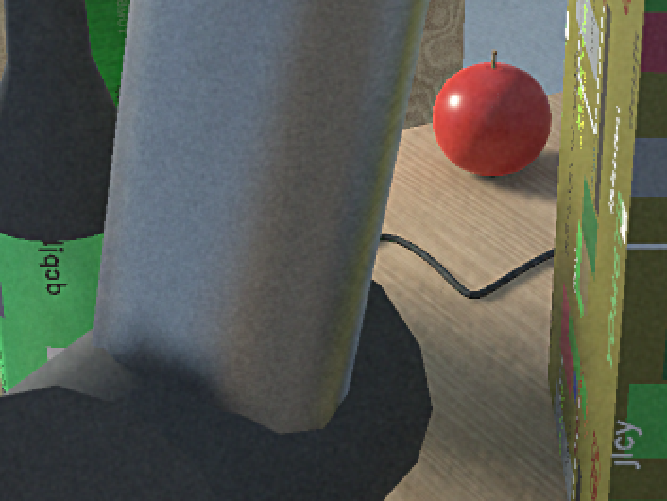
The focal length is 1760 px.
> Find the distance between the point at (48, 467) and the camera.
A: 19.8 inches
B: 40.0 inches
A
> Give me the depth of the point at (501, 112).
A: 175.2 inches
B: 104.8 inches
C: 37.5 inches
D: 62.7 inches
C
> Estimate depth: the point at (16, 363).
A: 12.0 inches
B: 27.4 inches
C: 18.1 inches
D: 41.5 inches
B
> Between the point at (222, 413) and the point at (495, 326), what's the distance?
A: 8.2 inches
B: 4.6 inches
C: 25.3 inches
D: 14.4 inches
D
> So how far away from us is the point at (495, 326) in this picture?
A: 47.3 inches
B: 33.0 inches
B
